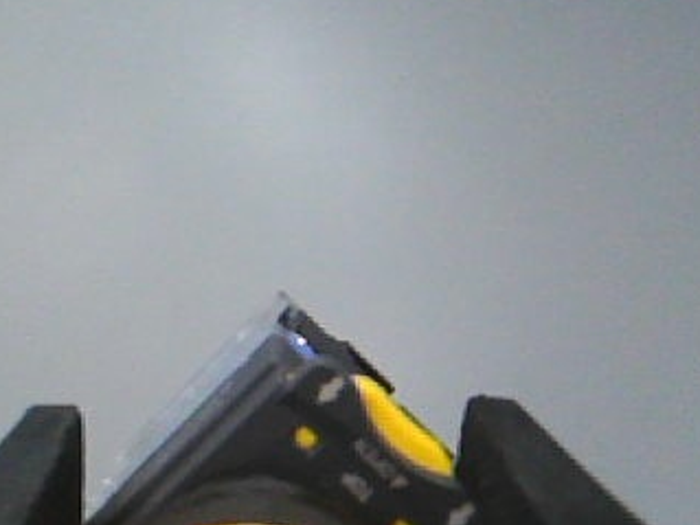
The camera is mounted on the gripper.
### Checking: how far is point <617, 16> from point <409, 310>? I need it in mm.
895 millimetres

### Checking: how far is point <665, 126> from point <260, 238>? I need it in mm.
711 millimetres

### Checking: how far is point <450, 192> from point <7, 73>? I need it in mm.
947 millimetres

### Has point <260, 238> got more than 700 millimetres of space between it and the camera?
Yes

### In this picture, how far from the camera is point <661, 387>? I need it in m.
1.438 metres

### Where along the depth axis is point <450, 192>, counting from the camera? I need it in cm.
175.0 centimetres

